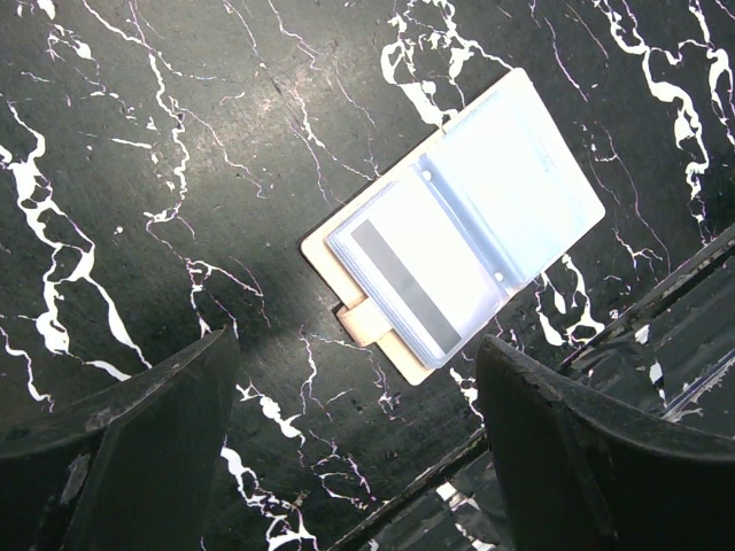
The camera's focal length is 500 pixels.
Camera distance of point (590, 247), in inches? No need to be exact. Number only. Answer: 12
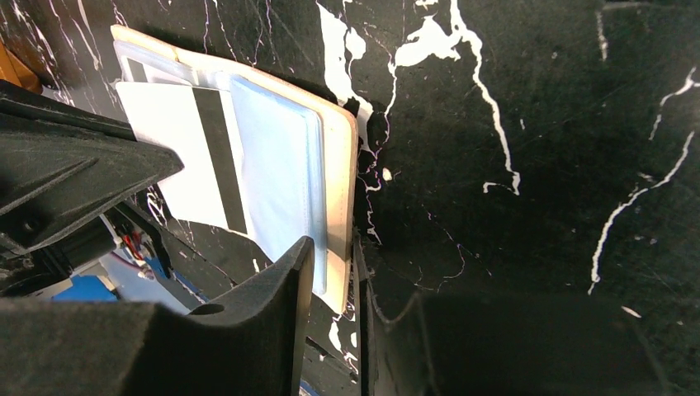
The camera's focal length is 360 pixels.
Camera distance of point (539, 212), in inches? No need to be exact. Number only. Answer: 4
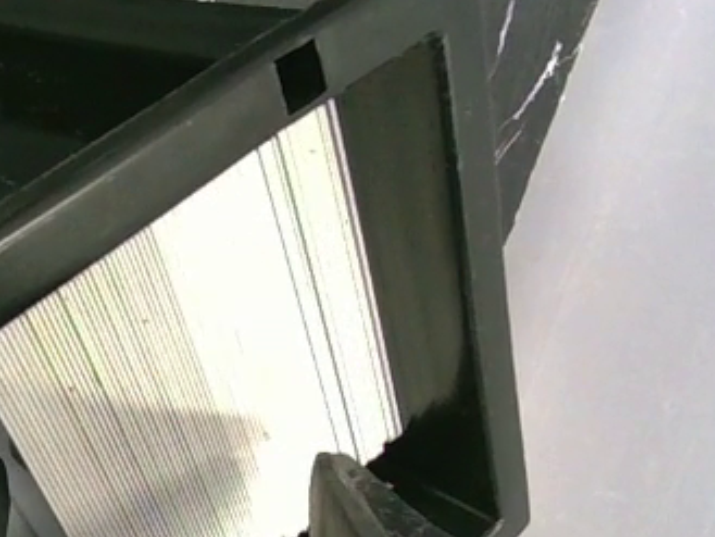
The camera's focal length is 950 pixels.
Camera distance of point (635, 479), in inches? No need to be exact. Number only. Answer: 12
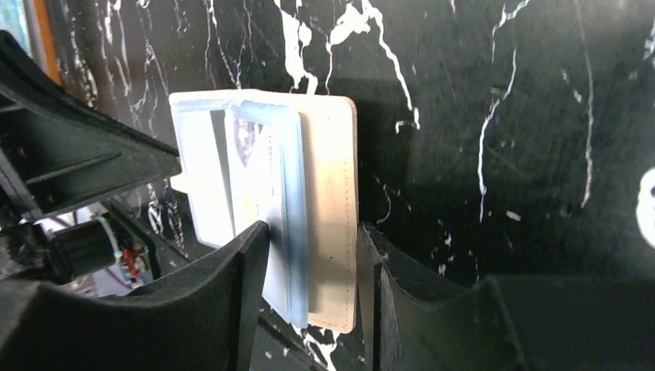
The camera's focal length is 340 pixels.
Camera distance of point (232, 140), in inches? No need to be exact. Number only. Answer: 6
